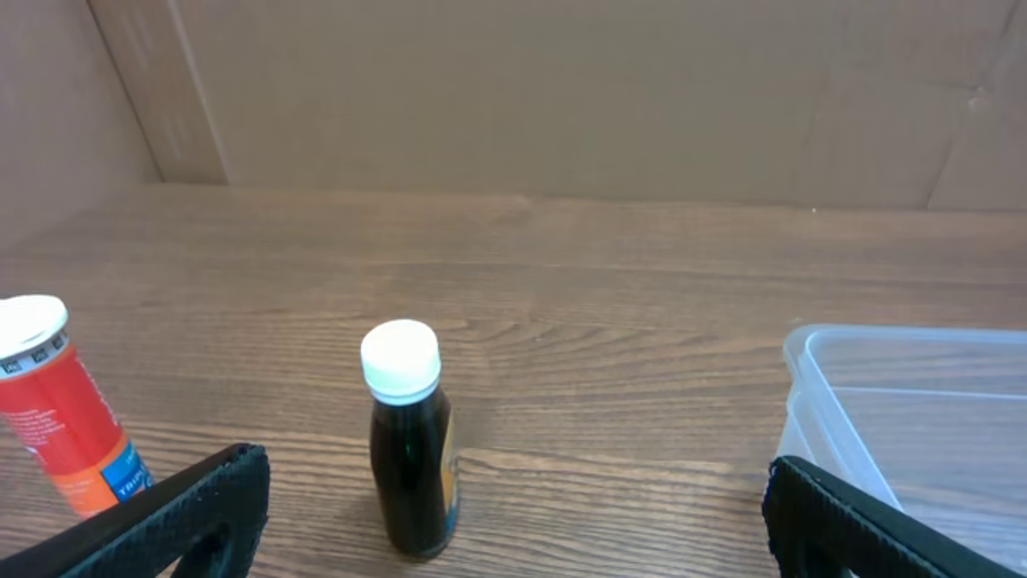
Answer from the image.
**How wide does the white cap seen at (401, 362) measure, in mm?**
Roughly 29 millimetres.

